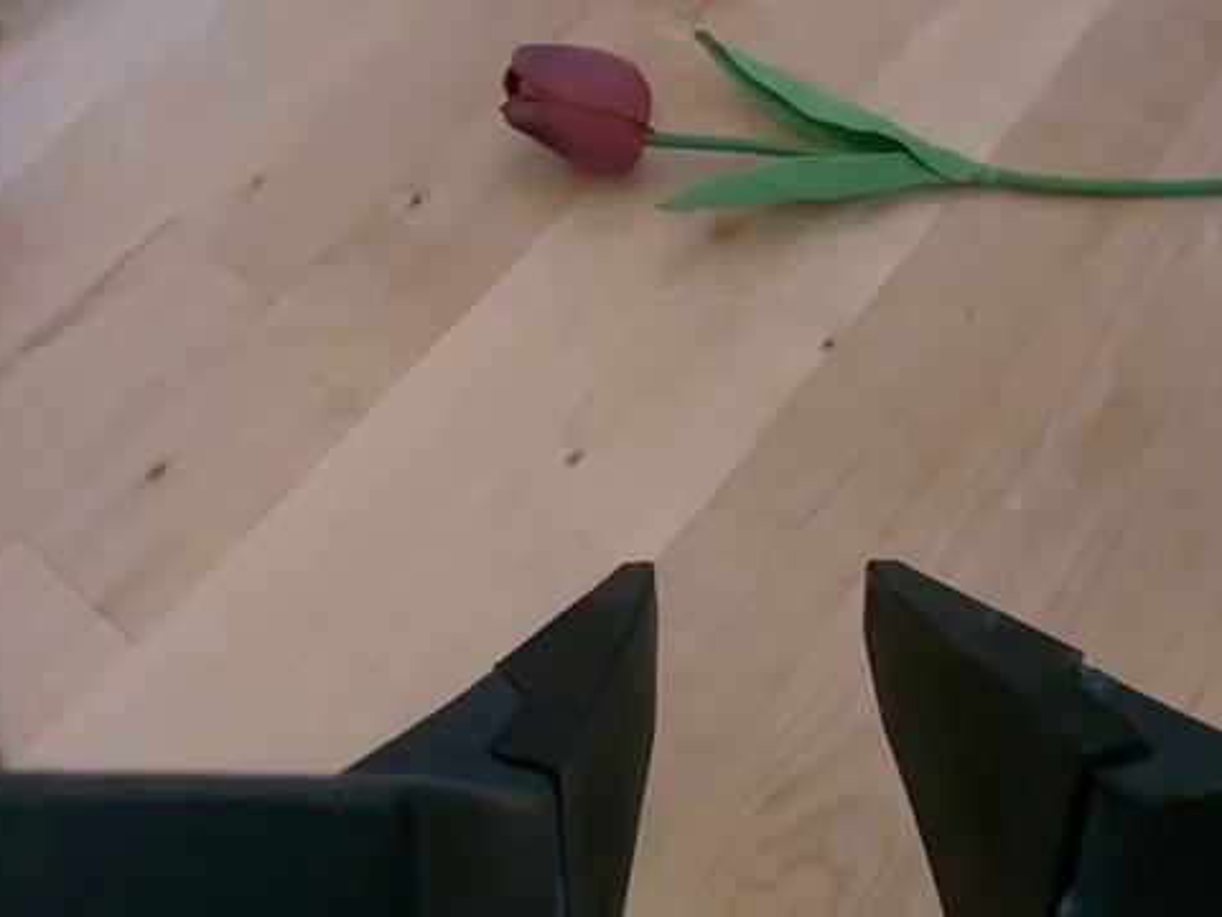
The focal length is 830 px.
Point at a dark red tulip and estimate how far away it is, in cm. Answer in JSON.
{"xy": [576, 90], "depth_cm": 25.5}
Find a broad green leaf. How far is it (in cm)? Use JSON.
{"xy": [841, 177], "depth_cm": 26.9}
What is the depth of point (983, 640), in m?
0.08
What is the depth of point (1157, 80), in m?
0.30
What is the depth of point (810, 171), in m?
0.27
